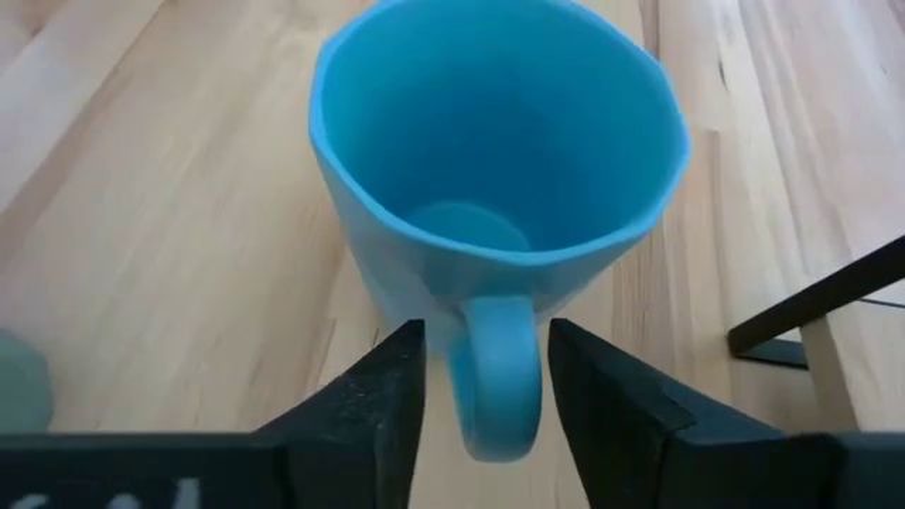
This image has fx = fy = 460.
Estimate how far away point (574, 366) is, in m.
0.088
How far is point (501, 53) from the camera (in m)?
0.133
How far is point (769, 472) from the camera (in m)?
0.043
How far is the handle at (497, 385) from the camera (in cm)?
9.3
